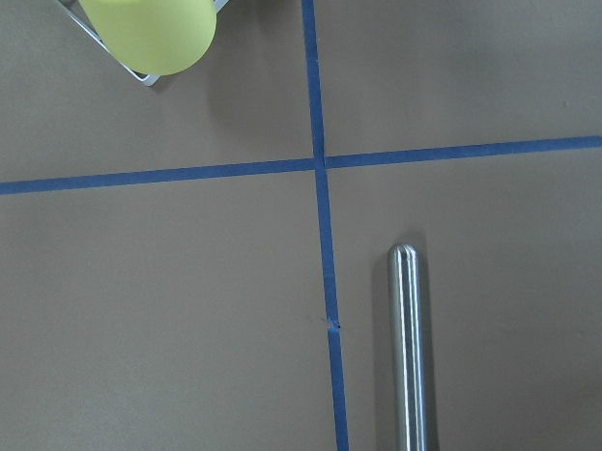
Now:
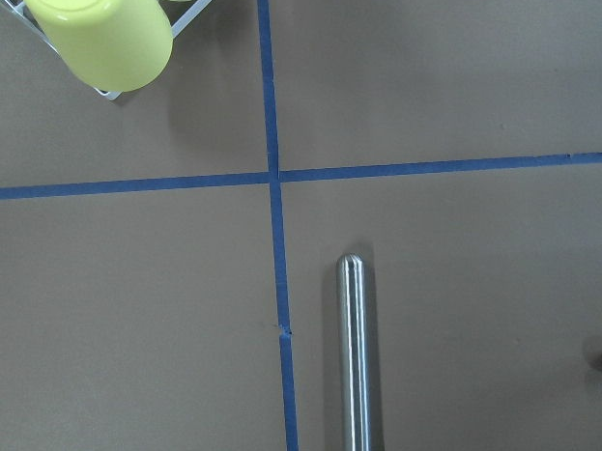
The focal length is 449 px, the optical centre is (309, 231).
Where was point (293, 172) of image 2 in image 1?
[340, 157]
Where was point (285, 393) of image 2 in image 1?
[334, 389]
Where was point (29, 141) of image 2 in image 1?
[66, 130]
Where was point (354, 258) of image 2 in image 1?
[406, 248]
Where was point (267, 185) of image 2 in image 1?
[312, 172]
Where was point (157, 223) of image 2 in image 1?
[199, 214]
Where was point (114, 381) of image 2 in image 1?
[158, 377]
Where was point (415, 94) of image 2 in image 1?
[471, 70]
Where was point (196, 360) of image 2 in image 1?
[242, 355]
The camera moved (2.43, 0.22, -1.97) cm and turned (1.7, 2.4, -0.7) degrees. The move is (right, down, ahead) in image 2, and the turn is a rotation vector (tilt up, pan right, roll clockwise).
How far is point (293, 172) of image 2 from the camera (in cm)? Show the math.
Same point in image 1: (340, 157)
Lens distortion: small
With the camera's turn undone = (340, 157) rotated by (-1.7, -2.4, 0.7) degrees = (322, 171)
Shift in x = 322 - 293 = 29 px
Pixels from centre = 322 - 309 = 13 px
Depth = (focal length * move right - pixels from centre * move ahead) / shift = (449 * 2.43 - 13 * (-1.97)) / 29 = (1091.07 - (-25.61)) / 29 = 1116.68 / 29 = 38.5 cm
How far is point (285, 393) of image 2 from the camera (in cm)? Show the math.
Same point in image 1: (334, 389)
Lens distortion: small
With the camera's turn undone = (334, 389) rotated by (-1.7, -2.4, 0.7) degrees = (313, 404)
Shift in x = 313 - 285 = 28 px
Pixels from centre = 313 - 309 = 4 px
Depth = (focal length * move right - pixels from centre * move ahead) / shift = (449 * 2.43 - 4 * (-1.97)) / 28 = (1091.07 - (-7.88)) / 28 = 1098.95 / 28 = 39.2 cm
